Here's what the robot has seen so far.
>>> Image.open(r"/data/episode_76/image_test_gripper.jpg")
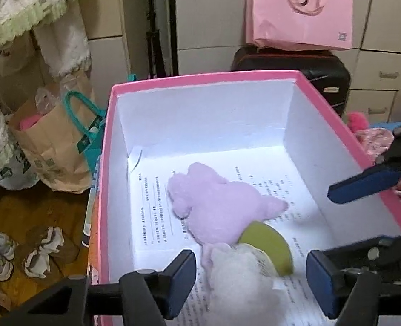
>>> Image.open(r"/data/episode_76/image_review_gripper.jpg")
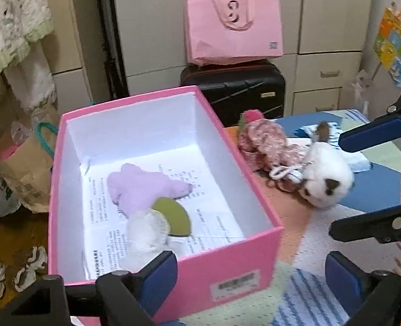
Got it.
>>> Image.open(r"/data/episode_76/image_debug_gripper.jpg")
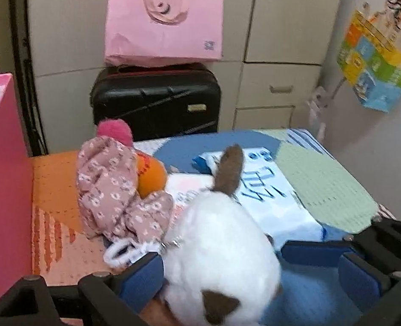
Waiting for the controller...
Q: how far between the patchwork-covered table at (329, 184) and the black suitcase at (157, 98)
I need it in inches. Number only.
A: 22.7
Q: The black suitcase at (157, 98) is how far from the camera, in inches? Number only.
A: 31.8
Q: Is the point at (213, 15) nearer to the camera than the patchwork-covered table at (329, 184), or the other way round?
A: patchwork-covered table at (329, 184)
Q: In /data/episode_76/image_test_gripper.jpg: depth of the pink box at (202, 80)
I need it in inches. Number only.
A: 12.8
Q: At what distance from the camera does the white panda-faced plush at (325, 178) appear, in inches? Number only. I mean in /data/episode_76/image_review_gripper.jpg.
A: 14.5
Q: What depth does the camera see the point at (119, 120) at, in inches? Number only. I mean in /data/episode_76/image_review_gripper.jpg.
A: 18.2
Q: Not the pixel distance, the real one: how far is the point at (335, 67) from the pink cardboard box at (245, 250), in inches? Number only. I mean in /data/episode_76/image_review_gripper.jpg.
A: 50.9
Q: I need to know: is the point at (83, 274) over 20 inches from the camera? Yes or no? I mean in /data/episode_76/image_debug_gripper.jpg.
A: No.
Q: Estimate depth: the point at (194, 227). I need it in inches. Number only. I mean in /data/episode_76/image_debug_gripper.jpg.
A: 6.7
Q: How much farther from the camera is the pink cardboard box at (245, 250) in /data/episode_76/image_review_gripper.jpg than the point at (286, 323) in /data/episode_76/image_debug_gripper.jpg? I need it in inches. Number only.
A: 2.6
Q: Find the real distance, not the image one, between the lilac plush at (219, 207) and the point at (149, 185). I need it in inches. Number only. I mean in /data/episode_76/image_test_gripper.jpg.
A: 4.0
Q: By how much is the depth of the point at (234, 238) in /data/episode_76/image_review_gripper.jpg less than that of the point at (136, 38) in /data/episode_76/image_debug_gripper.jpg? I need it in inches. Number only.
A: 15.7
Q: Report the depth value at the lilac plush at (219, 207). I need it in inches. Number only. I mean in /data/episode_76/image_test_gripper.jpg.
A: 11.3
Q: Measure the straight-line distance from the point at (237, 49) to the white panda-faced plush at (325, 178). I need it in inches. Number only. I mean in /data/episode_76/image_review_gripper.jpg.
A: 29.6
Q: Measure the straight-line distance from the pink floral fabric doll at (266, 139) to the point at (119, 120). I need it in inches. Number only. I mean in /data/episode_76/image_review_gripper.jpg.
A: 8.5
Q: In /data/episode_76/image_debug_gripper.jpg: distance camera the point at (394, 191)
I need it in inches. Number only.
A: 33.0
